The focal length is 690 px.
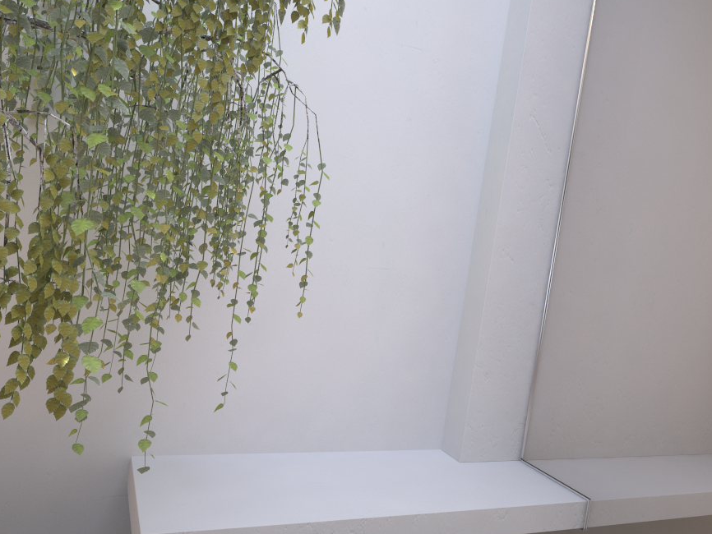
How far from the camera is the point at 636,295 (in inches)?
90.4

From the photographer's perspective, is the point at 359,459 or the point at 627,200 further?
the point at 359,459

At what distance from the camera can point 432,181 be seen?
2.86m

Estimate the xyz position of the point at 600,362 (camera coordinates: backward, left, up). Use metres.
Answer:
(-2.44, -0.90, -0.36)

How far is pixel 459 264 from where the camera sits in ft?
9.59

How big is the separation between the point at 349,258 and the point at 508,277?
64cm

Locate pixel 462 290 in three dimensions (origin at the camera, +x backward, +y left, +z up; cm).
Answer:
(-293, -44, -10)

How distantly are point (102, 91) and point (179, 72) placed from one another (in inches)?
11.5

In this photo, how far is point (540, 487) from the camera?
99.1 inches

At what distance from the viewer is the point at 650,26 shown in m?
2.43

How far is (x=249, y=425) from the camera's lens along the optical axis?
271 centimetres

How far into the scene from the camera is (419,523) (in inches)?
86.2

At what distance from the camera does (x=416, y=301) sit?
287cm

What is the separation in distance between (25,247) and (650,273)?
2004 millimetres

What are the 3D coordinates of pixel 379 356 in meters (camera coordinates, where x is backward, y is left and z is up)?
(-2.84, -0.10, -0.36)

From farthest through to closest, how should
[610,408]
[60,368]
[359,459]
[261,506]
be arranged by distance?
[359,459]
[610,408]
[261,506]
[60,368]

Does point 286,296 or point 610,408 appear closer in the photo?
point 610,408

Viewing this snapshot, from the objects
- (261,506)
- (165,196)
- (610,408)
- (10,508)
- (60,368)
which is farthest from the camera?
(10,508)

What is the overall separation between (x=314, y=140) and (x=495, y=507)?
4.90 ft

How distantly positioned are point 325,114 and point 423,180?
1.49ft

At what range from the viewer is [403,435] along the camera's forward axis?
290cm

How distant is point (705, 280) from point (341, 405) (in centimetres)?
148

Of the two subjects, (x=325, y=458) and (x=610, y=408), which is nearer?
(x=610, y=408)
